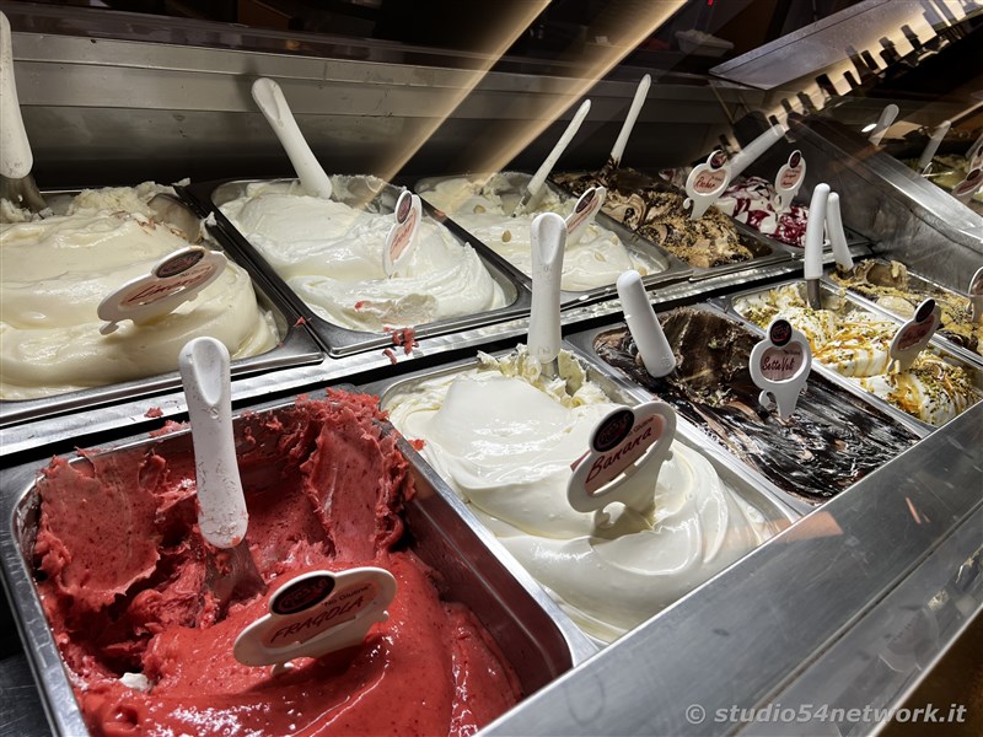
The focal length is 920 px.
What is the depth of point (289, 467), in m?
0.679
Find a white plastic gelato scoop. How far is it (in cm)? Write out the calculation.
Location: (546, 286)
Edges: (544, 369), (548, 213)
Size in the image = √((548 − 544)² + (369 − 213)²) = 156 px
True size ≈ 12.4 cm
Depth = focal length × true size ÷ size in the image = 920 × 12.4 ÷ 156 = 73.1 cm
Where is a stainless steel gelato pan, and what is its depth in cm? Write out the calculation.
Location: (533, 475)
Edges: (371, 383), (729, 564)
Size in the image = √((729 − 371)² + (564 − 383)²) = 401 px
True size ≈ 28.2 cm
Depth = focal length × true size ÷ size in the image = 920 × 28.2 ÷ 401 = 64.7 cm
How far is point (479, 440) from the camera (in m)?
0.675
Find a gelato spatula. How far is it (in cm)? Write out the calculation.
Location: (218, 473)
Edges: (200, 338), (223, 613)
Size in the image = √((223 − 200)² + (613 − 338)²) = 276 px
True size ≈ 15.7 cm
Depth = focal length × true size ÷ size in the image = 920 × 15.7 ÷ 276 = 52.3 cm
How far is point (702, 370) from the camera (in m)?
0.937
